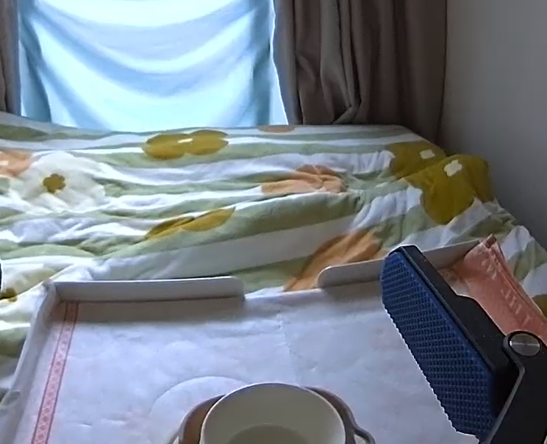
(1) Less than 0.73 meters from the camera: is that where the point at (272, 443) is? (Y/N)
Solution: Y
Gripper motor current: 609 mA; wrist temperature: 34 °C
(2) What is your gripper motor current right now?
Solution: 609 mA
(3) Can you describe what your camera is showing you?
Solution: I see a white tray lined with a pale cloth holding a cream-coloured round dish, with a bed under a flowery striped cover and a curtained window behind it, and part of a blue and black gripper on the right.
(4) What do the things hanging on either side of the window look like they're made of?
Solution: They look like they're made of fabric.
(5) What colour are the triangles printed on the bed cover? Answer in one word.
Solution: Flowers
